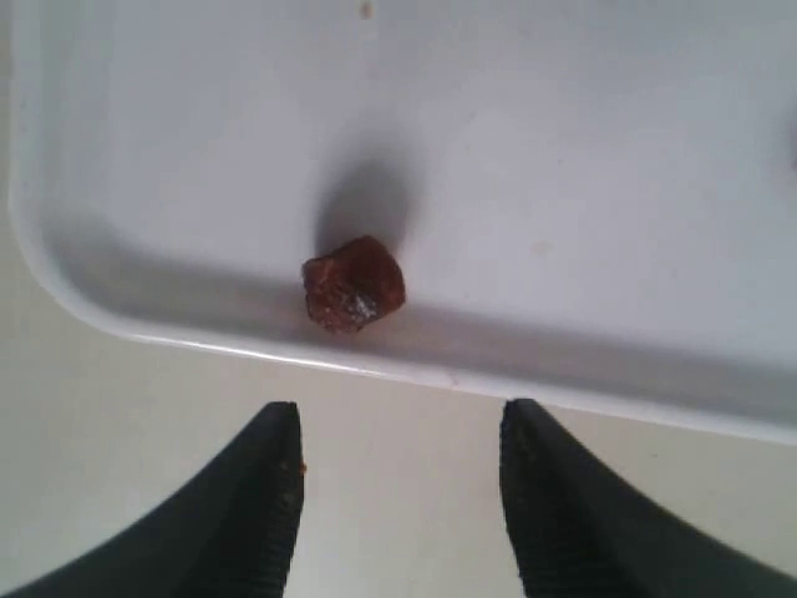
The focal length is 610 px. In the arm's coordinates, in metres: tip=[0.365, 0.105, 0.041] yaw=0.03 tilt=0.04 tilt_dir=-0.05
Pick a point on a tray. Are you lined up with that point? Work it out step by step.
Tray: pixel (570, 168)
Spot straight below the gripper: (391, 328)
Offset right in the image ~ 0.046 m
Offset up in the image ~ 0.044 m
Image right, in the arm's axes = (cos(yaw), sin(yaw)) = (cos(0.03), sin(0.03)) = (1.000, 0.030)
Image up, in the arm's axes = (-sin(yaw), cos(yaw)) = (-0.030, 1.000)
Move = offset right * image right + offset up * image up = 0.046 * (1.000, 0.030) + 0.044 * (-0.030, 1.000) = (0.045, 0.045) m
New position = tip + move = (0.365, 0.105) + (0.045, 0.045) = (0.410, 0.150) m
Distance to move = sqrt(0.045**2 + 0.045**2) = 0.064 m
Lined up (within 0.02 m)? 0.064 >= 0.02, so no
